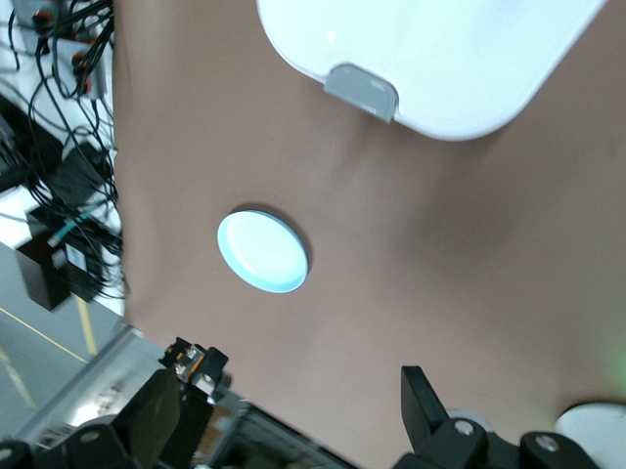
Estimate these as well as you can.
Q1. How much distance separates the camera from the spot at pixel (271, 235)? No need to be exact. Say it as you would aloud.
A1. sixty-nine centimetres

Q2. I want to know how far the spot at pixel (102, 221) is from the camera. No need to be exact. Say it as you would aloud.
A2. ninety centimetres

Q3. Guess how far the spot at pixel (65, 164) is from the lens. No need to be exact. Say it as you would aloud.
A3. eighty centimetres

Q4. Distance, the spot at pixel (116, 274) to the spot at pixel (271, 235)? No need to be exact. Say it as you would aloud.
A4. fifty-six centimetres

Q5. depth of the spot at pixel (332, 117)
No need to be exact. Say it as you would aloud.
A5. fifty-two centimetres

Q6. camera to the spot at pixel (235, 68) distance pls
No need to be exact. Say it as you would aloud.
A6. fifty-three centimetres

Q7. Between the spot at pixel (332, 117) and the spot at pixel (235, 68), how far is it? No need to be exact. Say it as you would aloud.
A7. sixteen centimetres

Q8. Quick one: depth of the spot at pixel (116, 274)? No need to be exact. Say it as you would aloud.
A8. one hundred centimetres

